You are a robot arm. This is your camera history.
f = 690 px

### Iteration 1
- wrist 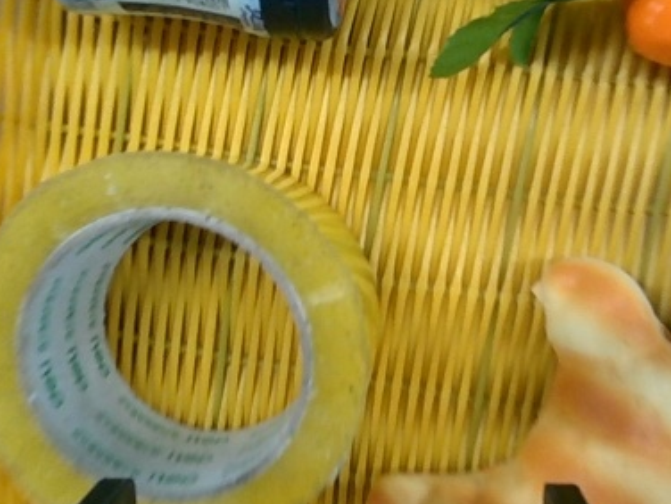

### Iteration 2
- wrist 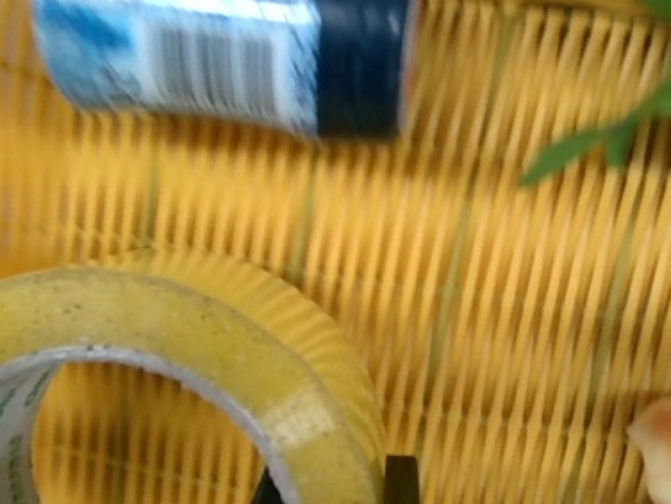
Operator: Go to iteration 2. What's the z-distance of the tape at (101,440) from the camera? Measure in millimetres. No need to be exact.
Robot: 216 mm.
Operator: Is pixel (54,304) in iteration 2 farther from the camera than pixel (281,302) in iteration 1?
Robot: Nope.
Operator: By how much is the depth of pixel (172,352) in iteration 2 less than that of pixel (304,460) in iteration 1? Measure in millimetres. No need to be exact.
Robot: 62 mm.
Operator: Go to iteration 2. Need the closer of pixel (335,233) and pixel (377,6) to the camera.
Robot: Pixel (377,6).
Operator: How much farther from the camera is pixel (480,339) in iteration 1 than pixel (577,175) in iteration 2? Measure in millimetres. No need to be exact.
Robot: 45 mm.
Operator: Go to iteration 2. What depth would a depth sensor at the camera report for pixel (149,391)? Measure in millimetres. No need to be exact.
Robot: 212 mm.
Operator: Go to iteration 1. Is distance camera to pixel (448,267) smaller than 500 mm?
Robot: Yep.
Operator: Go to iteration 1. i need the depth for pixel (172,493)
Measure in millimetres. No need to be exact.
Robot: 200 mm.
